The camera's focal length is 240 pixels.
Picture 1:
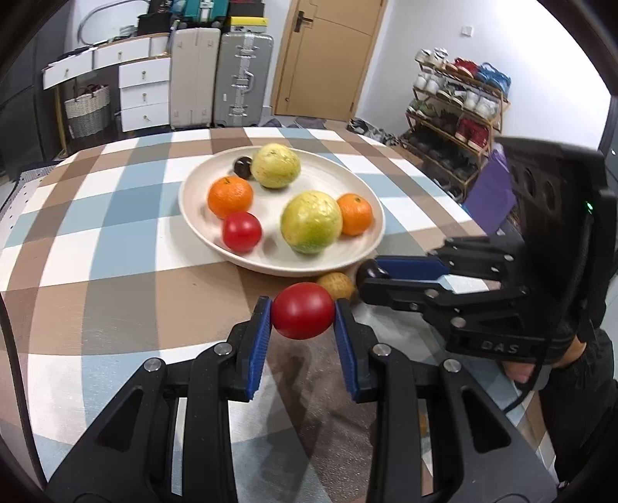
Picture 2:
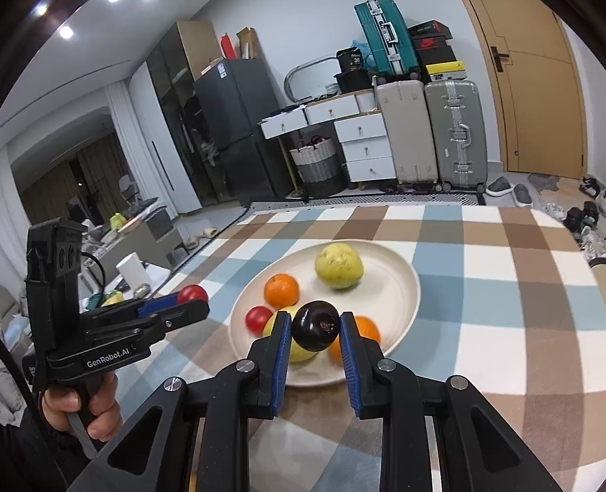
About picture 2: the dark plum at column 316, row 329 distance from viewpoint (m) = 0.114
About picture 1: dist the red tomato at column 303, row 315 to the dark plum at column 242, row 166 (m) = 0.201
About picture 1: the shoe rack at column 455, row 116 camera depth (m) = 1.243
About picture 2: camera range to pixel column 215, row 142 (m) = 2.405
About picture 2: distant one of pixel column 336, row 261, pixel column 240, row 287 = pixel column 240, row 287
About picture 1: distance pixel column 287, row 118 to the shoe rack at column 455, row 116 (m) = 1.627
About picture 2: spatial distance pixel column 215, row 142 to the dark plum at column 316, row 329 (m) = 2.772
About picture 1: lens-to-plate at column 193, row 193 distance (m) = 0.206
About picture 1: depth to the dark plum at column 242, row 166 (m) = 0.253
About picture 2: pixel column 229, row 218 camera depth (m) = 2.639
